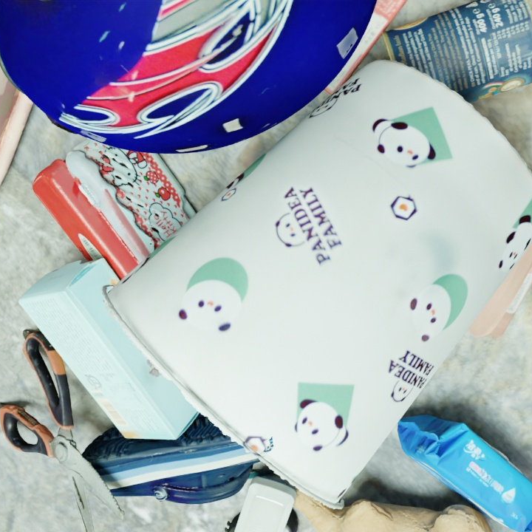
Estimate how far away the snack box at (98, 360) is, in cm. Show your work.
Opposite edges: (53, 271), (181, 435)
Real size: about 18.6 cm
Size in the image = sqrt((181 - 53)^2 + (435 - 271)^2) = 208 px
Focal length: about 680 px
Distance = focal length * real size / size in the image = 680 * 18.6 / 208 = 60.8 cm
